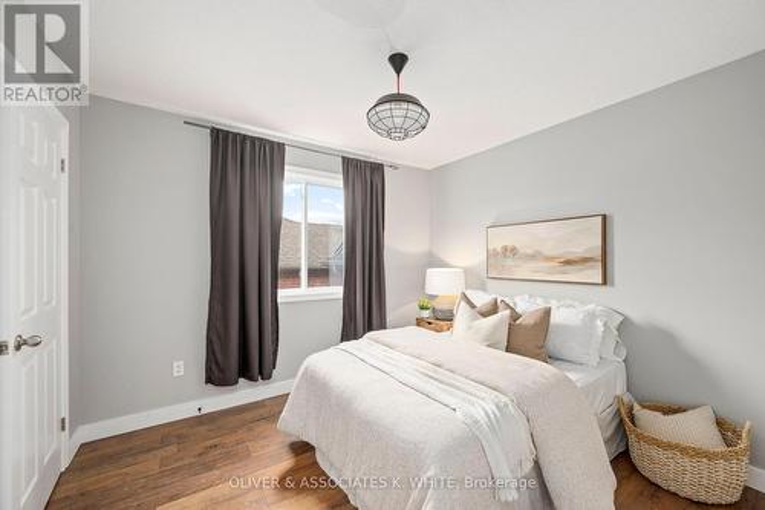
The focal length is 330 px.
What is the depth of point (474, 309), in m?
2.795
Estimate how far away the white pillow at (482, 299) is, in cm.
342.4
